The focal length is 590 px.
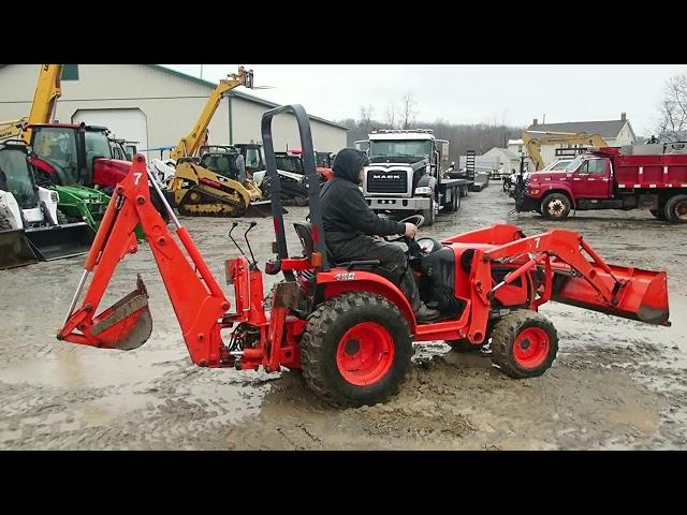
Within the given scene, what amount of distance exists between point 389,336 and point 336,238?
2.60 ft

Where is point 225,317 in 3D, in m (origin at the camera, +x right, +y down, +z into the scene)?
(-0.82, 0.41, 4.09)

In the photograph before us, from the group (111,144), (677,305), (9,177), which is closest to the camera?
(677,305)

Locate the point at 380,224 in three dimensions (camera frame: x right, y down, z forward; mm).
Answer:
(260, -230, 4137)

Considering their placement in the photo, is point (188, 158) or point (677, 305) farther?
point (188, 158)

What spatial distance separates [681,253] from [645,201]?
6.46 m

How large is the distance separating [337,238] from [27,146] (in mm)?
9593

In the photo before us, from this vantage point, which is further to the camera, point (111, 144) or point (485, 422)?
point (111, 144)

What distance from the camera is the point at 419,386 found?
4.59 meters

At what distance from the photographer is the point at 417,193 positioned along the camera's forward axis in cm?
1484

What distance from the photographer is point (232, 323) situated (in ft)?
13.5

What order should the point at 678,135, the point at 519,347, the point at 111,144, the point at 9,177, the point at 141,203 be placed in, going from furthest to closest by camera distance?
the point at 678,135 > the point at 111,144 > the point at 9,177 > the point at 519,347 > the point at 141,203

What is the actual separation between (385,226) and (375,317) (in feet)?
2.10

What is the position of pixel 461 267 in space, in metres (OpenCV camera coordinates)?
(0.96, 0.08, 4.81)

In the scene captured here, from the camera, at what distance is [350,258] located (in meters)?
4.31

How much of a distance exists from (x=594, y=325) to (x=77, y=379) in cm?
518

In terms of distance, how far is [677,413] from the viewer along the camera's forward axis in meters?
4.15

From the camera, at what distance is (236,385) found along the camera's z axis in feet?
15.3

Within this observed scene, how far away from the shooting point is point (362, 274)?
416cm

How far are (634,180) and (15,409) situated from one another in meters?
17.0

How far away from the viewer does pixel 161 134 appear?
27656mm

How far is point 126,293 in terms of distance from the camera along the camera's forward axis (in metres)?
7.85

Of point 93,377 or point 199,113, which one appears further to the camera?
point 199,113
